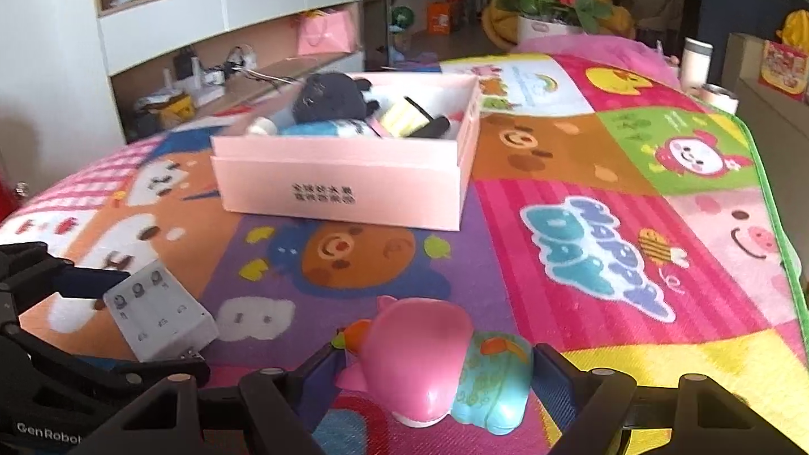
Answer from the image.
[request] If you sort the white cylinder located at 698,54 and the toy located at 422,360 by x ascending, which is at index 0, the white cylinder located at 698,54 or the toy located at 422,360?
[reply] the toy
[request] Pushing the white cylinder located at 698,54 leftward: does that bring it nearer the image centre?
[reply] yes
